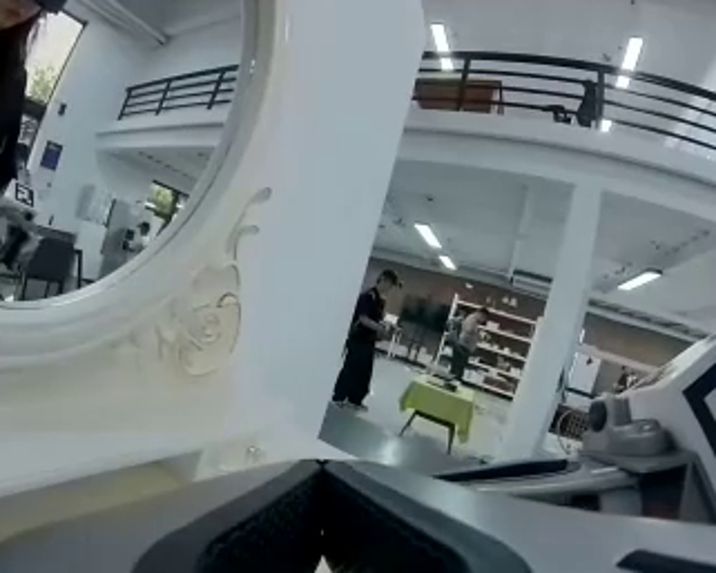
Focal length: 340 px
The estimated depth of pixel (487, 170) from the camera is two hundred seventy-seven centimetres.
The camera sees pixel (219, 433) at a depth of thirty-five centimetres.
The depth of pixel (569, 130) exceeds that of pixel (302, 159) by one hundred eighty-seven centimetres.
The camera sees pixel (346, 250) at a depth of eighty-seven centimetres.
